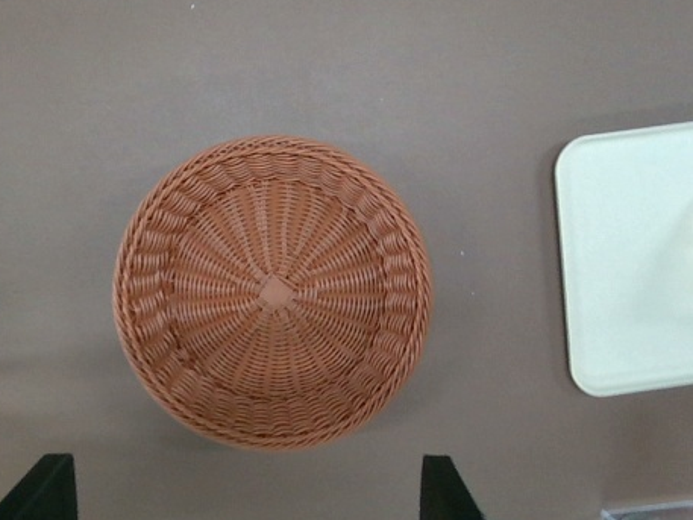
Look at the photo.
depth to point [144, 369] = 531 millimeters
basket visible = yes
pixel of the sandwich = can't see any sandwich
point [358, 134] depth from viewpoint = 586 millimeters
